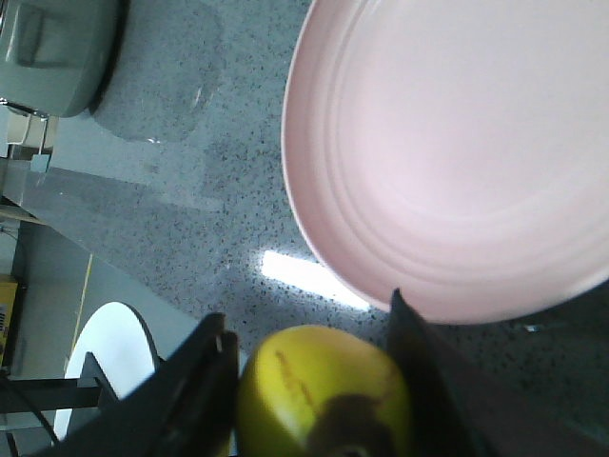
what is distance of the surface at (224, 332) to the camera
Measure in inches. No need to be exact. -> ~4 in.
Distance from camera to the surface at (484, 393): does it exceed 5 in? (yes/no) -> No.
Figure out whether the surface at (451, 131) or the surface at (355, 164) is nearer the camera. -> The surface at (451, 131).
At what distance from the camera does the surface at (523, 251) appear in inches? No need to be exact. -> ~7 in.
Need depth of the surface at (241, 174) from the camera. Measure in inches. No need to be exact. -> ~13 in.
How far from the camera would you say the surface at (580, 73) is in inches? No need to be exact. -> ~6 in.
